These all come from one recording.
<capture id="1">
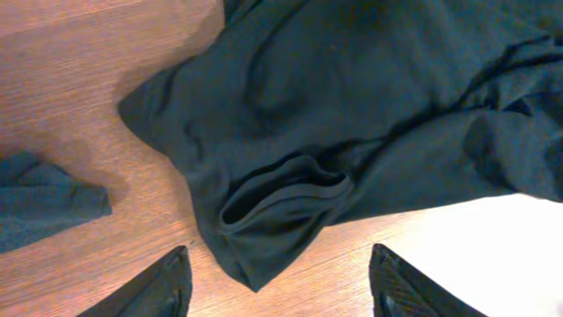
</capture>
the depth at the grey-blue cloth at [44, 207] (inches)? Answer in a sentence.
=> Looking through the camera, the grey-blue cloth at [44, 207] is about 9.8 inches away.
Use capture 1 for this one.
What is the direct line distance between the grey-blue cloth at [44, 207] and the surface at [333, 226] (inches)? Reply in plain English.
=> Straight-line distance, the grey-blue cloth at [44, 207] to the surface at [333, 226]: 10.7 inches.
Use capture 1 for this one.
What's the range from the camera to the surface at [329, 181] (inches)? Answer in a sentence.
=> In camera coordinates, the surface at [329, 181] has a depth of 10.6 inches.
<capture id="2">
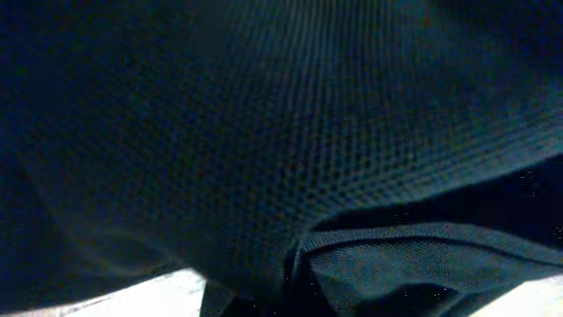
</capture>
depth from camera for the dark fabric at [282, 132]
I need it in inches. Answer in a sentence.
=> Along the camera's viewing axis, the dark fabric at [282, 132] is 2.6 inches out.
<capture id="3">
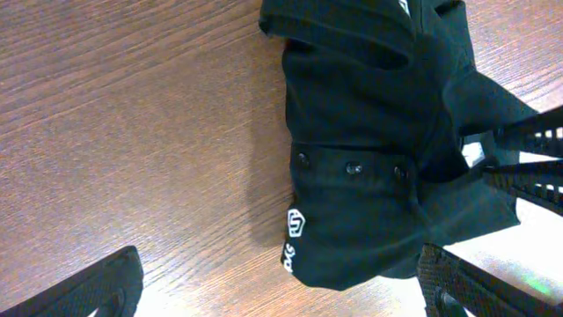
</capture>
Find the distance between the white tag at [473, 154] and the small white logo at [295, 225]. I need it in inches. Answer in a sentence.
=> The distance of the white tag at [473, 154] from the small white logo at [295, 225] is about 7.1 inches.
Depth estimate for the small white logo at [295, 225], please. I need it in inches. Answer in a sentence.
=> The z-distance from the camera to the small white logo at [295, 225] is 9.0 inches.
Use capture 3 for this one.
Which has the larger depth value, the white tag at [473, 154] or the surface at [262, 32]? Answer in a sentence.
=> For the white tag at [473, 154] versus the surface at [262, 32], the deeper object is the white tag at [473, 154].
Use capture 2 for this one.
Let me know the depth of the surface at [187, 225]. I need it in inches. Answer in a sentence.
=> The surface at [187, 225] appears at a camera distance of 2.7 inches.
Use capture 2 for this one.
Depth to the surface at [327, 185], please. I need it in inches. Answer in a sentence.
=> The distance from the camera to the surface at [327, 185] is 2.6 inches.
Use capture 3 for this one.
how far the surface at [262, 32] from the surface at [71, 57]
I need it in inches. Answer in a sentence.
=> distance from the surface at [262, 32] to the surface at [71, 57] is roughly 5.4 inches
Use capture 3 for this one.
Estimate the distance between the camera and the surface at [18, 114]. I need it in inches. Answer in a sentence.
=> The distance between the lens and the surface at [18, 114] is 7.8 inches.
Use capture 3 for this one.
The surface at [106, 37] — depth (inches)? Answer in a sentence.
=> The image puts the surface at [106, 37] at a depth of 7.9 inches.
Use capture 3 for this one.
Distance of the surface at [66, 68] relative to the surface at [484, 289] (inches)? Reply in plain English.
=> Straight-line distance, the surface at [484, 289] to the surface at [66, 68]: 10.1 inches.
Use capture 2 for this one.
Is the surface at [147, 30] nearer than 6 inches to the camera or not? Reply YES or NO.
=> YES
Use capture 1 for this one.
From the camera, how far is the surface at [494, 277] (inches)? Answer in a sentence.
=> The camera is separated from the surface at [494, 277] by 12.7 inches.
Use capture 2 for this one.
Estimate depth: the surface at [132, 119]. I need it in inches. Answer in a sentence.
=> In camera coordinates, the surface at [132, 119] has a depth of 2.7 inches.
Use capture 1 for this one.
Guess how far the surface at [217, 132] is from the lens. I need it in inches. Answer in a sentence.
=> The surface at [217, 132] appears at a camera distance of 10.1 inches.
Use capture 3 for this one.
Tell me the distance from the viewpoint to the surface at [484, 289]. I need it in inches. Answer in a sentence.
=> Along the camera's viewing axis, the surface at [484, 289] is 2.6 inches out.
